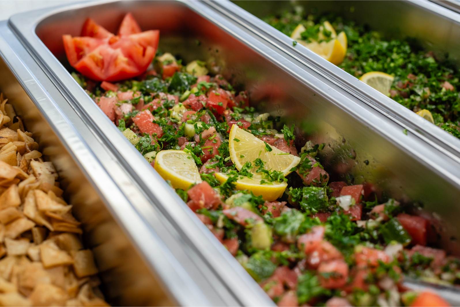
| the lemon slice at (257, 186) span across | 0.047 meters. |
| the diced cucumber at (260, 236)_width | 0.012 meters. |
